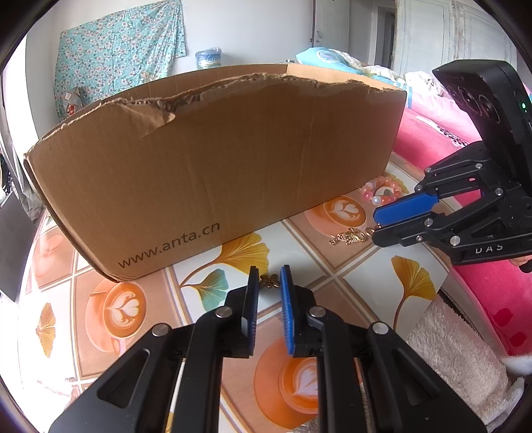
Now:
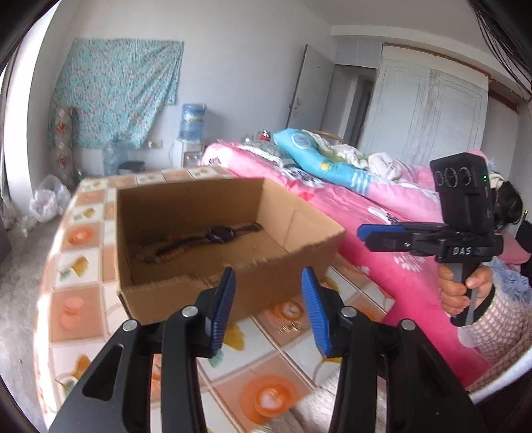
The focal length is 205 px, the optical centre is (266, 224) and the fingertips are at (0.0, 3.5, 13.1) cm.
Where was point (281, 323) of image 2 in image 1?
[333, 230]
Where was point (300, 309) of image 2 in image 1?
[361, 209]
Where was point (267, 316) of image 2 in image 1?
[309, 220]
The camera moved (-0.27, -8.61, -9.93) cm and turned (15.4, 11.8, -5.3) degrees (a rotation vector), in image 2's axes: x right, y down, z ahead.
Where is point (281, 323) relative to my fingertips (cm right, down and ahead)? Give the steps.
In image 1: (333, 230)
Lens distortion: too large to triangulate
Depth by eye: about 26.2 cm
Right of the camera: about 2.2 cm
Down from the camera: about 13.8 cm
Offset = (right, down, depth) - fingertips = (2.2, 13.8, 26.2) - (0.0, 3.5, 13.1) = (2.2, 10.3, 13.1) cm
Between the fingers? no
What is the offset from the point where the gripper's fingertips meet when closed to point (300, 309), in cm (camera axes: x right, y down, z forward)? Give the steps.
In image 1: (361, 209)
Lens distortion: too large to triangulate
Depth by eye: about 29.0 cm
Right of the camera: about 5.2 cm
Down from the camera: about 12.9 cm
Offset = (right, down, depth) - fingertips = (5.2, 12.9, 29.0) - (0.0, 3.5, 13.1) = (5.2, 9.4, 15.9) cm
Between the fingers? no
